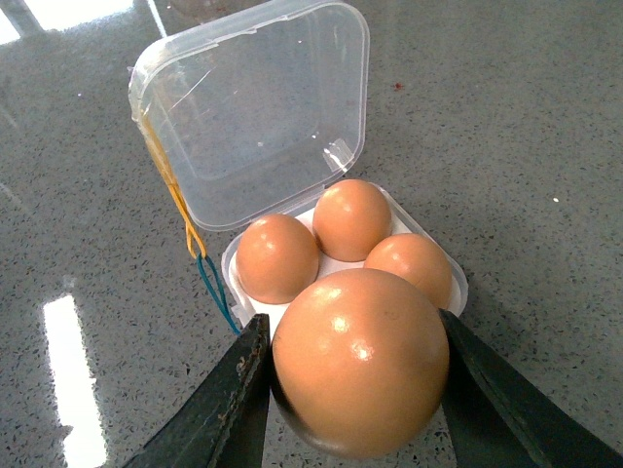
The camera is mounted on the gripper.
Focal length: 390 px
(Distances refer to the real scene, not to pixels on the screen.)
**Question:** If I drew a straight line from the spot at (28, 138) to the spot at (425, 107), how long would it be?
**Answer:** I'd say 36.0 cm.

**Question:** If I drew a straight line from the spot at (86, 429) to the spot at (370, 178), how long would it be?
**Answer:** I'd say 22.9 cm.

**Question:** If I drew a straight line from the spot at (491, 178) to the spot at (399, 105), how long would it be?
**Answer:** I'd say 11.3 cm.

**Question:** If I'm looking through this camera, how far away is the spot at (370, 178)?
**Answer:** 28.5 cm, roughly.

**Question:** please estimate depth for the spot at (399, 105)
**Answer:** Its depth is about 34.0 cm.

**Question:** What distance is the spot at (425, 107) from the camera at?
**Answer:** I'd estimate 33.4 cm.

